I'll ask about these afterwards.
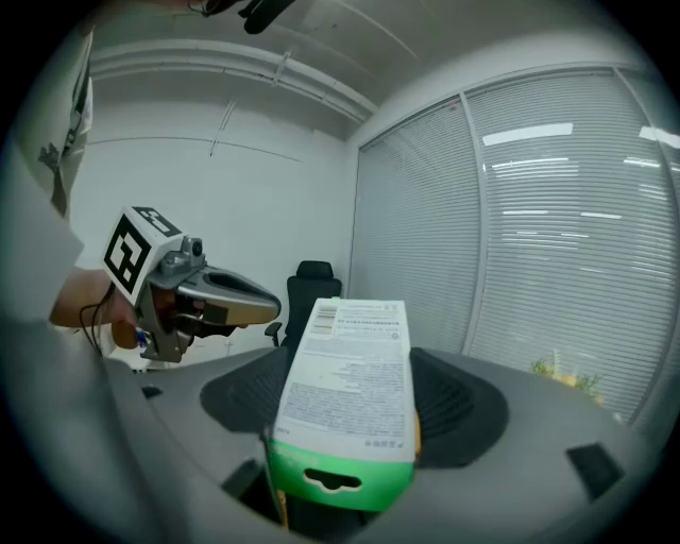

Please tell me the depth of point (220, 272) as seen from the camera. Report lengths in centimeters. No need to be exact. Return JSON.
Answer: {"answer_cm": 15}
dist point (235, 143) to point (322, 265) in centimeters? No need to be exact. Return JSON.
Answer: {"answer_cm": 144}
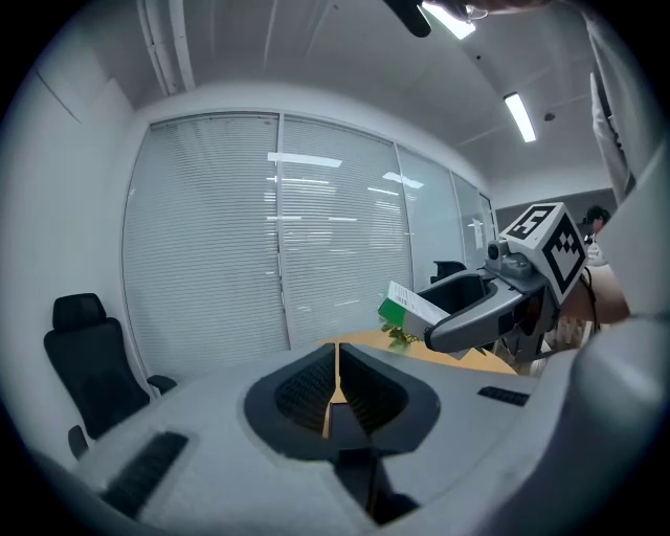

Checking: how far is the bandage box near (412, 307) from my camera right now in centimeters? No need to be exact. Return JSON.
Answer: {"answer_cm": 14}
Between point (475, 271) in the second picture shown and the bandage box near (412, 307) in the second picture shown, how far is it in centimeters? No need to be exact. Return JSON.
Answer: {"answer_cm": 11}
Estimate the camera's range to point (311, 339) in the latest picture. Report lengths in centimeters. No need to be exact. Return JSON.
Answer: {"answer_cm": 100}
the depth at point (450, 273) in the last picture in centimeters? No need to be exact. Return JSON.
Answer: {"answer_cm": 107}
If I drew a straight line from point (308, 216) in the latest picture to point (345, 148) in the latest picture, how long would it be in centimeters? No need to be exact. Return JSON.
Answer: {"answer_cm": 70}
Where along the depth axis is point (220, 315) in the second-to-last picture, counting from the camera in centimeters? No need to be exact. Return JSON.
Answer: {"answer_cm": 12}
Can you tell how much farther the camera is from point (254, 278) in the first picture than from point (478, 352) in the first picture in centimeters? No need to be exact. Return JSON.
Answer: {"answer_cm": 70}
